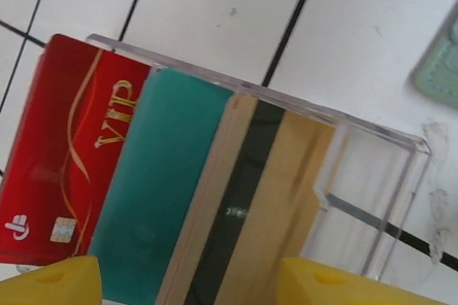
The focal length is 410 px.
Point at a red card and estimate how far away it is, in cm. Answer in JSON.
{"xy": [85, 92], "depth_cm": 15.6}
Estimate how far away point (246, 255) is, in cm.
14.2
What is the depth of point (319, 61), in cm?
16.8
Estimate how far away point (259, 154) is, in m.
0.132
